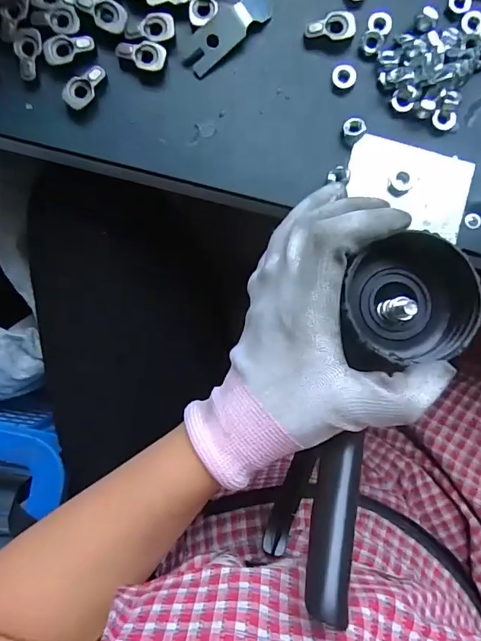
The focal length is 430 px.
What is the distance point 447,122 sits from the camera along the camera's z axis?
0.26 m

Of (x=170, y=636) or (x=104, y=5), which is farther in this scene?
(x=104, y=5)

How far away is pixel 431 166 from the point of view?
0.855ft

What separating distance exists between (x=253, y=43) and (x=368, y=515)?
0.33 meters

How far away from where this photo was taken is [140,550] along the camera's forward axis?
247mm

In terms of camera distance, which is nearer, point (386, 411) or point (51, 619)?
point (386, 411)

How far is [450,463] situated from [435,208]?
21.1cm

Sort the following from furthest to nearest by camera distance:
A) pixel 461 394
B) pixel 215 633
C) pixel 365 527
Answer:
pixel 461 394, pixel 365 527, pixel 215 633

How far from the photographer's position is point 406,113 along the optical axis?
0.863 feet

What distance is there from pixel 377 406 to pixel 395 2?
0.800ft

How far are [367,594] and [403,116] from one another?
0.27 meters

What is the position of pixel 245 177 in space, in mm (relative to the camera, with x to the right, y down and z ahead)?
(3, -90, 270)

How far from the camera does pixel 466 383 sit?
1.220 ft

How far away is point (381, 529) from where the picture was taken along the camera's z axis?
1.004 ft

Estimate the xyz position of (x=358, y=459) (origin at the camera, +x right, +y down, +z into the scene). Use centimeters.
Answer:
(6.0, 7.0, 21.8)

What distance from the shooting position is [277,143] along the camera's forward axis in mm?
269

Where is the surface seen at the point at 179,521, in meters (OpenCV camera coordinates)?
(-0.035, 0.117, 0.252)

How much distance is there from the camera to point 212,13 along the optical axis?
0.26 meters

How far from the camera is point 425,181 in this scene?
0.26m

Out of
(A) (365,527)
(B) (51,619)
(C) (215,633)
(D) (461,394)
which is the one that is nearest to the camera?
(C) (215,633)

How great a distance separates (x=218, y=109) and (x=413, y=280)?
0.16m

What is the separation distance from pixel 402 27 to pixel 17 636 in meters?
0.42
